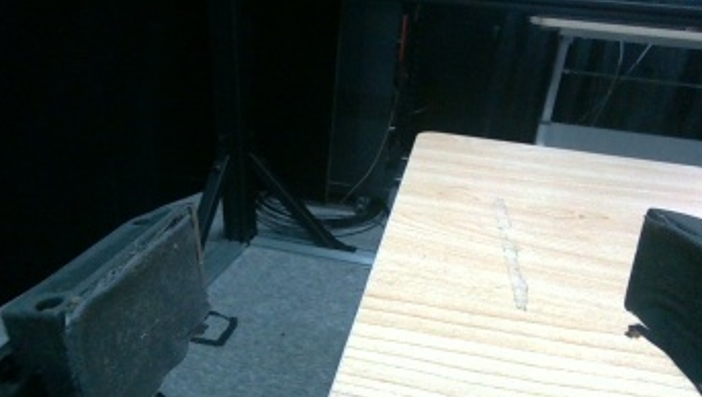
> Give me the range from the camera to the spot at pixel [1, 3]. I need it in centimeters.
Close to 80.0 cm.
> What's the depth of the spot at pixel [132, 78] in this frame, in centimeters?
Looks like 103.8 cm.
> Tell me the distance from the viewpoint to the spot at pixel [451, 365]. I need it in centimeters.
I'd estimate 18.7 cm.
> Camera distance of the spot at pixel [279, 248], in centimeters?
Maybe 128.0 cm.
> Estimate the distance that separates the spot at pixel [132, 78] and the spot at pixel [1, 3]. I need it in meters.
Looks like 0.267 m.
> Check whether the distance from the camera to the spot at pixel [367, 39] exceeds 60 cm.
yes
